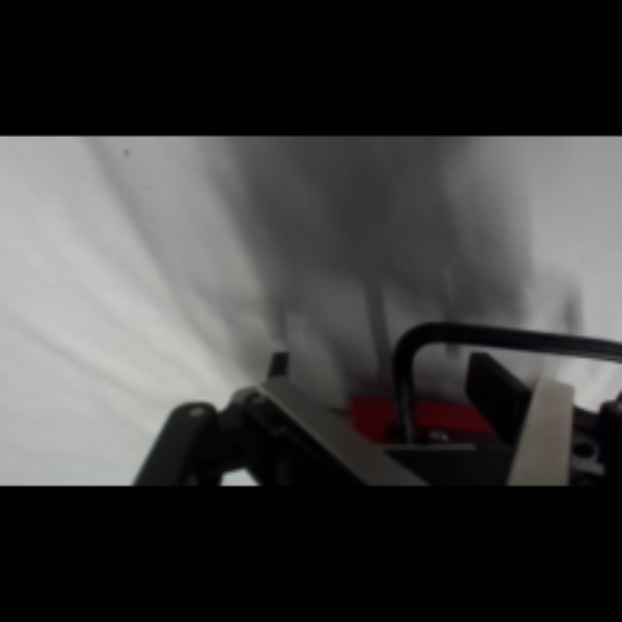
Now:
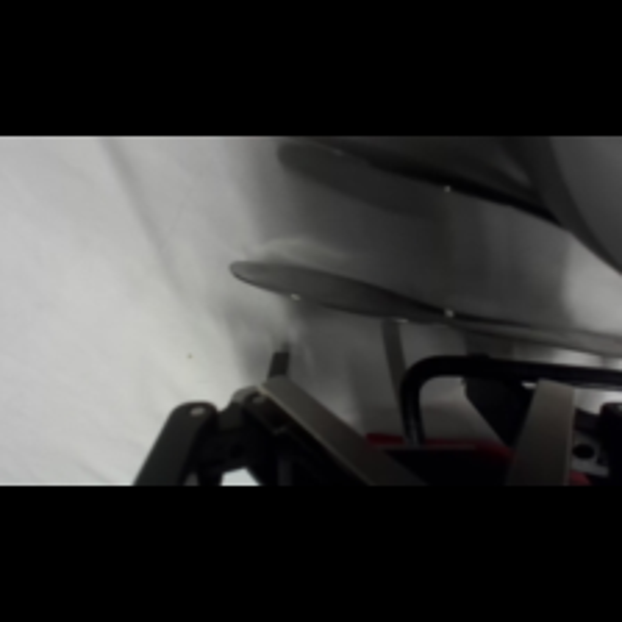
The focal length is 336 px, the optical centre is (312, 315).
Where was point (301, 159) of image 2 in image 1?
out of view
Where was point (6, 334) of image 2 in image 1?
out of view
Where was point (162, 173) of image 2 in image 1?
out of view
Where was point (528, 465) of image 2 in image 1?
on the gripper
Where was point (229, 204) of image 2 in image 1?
out of view
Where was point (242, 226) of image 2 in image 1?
out of view
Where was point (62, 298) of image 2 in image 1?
out of view
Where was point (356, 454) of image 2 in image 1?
on the gripper
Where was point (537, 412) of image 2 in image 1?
on the gripper
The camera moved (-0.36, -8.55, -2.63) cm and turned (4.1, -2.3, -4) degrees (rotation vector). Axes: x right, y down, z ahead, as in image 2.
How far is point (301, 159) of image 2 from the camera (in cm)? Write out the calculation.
Match in image 1: out of view, so can't triangulate
Depth ≈ 13.4 cm
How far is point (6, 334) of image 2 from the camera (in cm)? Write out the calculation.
Match in image 1: out of view, so can't triangulate
Depth ≈ 17.7 cm
